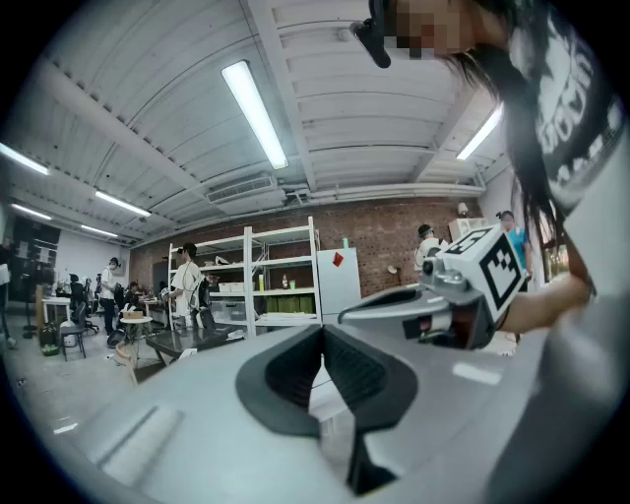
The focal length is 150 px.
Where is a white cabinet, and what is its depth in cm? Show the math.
Pixel: (337, 281)
Endpoints: (319, 284), (359, 280)
Apparent span = √((359 - 319)² + (284 - 280)²) = 40 px
Physical span ≈ 53.6 cm
Distance from the camera = focal length × physical span / apparent span = 150 × 53.6 / 40 = 201.0 cm
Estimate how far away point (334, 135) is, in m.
1.674
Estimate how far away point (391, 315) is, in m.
0.125
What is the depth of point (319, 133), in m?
1.632
